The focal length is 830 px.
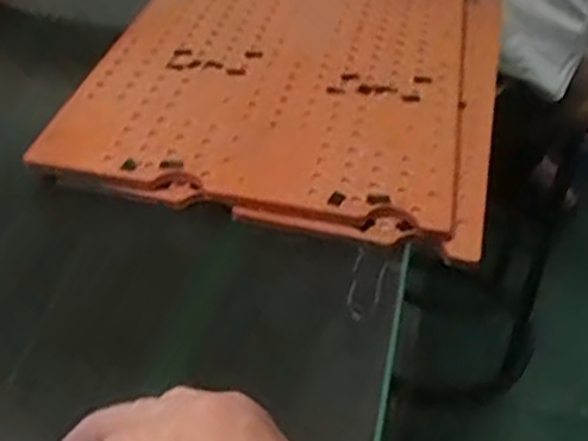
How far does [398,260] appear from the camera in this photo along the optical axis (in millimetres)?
513

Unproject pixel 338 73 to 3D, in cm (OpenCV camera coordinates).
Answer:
(3.5, -11.5, 65.1)

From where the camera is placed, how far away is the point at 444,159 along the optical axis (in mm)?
567

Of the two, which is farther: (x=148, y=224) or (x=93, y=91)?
(x=93, y=91)

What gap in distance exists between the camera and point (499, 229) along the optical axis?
59.84 inches

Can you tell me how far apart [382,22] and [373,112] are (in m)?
0.14

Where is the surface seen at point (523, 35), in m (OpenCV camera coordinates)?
(0.249, -0.202, 0.909)

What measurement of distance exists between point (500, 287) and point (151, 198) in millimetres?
1060

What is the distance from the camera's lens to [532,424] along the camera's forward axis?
1374mm

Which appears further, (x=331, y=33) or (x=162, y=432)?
(x=331, y=33)

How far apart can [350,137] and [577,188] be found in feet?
3.59

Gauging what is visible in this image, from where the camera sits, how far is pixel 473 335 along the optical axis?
1408 millimetres

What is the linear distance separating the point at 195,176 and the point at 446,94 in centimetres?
21.8

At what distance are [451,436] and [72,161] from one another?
999mm

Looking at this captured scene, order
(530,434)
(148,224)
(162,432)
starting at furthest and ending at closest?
(530,434) → (148,224) → (162,432)

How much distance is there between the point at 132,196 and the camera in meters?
0.53

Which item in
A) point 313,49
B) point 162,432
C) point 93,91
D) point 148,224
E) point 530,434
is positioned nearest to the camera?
point 162,432

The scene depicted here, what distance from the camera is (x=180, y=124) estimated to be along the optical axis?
57.3cm

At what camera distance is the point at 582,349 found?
57.67 inches

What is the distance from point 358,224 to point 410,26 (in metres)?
0.26

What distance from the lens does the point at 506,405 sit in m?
1.38

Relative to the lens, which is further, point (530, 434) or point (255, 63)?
point (530, 434)

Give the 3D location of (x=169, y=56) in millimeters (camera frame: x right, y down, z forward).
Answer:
(-98, -129, 656)
